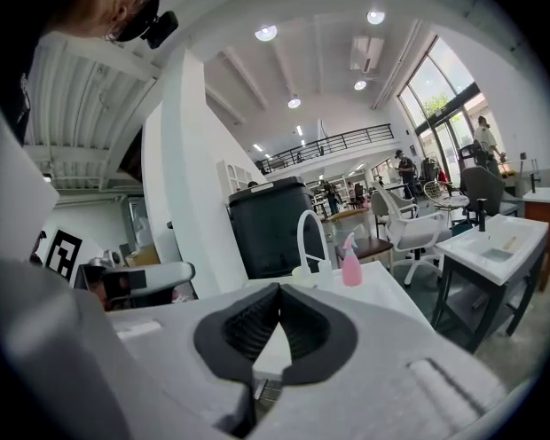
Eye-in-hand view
Input: Next, the distance between the surface at (231, 249) and the surface at (381, 129).
Output: 24.0ft
Input: The surface at (216, 243) and the spray bottle: which is further from the camera?
Output: The surface at (216, 243)
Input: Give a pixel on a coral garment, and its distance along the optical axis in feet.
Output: The camera can't see the coral garment from here.
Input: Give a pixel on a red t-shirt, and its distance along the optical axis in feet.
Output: I don't see a red t-shirt.
